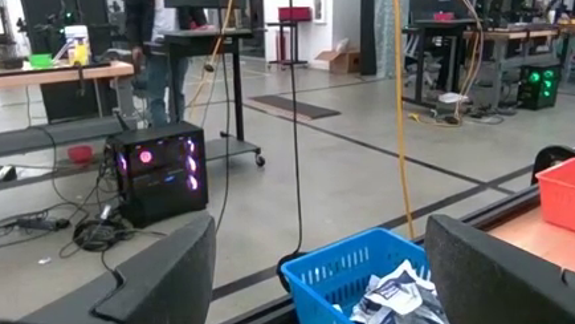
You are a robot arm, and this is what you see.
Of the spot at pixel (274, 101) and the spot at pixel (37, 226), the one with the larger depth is the spot at pixel (274, 101).
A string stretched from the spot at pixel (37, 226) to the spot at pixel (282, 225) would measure 1.09 m.
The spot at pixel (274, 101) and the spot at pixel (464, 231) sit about 3.64 m from each other.
